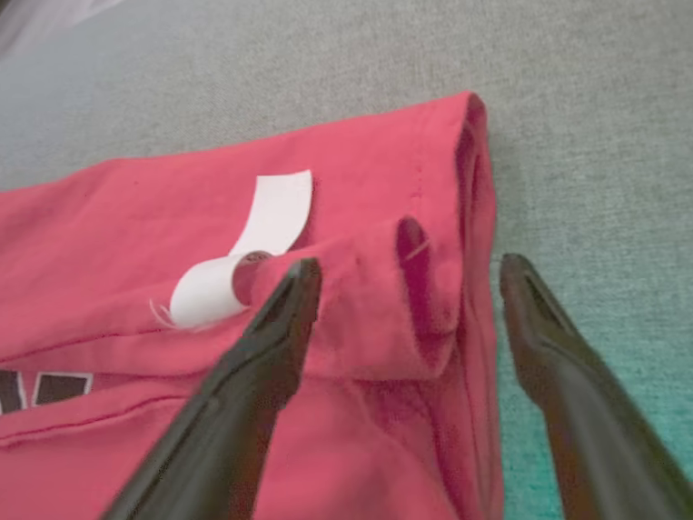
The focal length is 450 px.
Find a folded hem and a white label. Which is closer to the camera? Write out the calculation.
Folded hem: pixel (449, 235), depth ≈ 11.4 cm
White label: pixel (256, 235), depth ≈ 14.4 cm
Depths: 11.4 < 14.4
Closer: folded hem
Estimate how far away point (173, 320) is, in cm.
12.9
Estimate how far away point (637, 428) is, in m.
0.064
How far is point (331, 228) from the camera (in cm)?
13.5
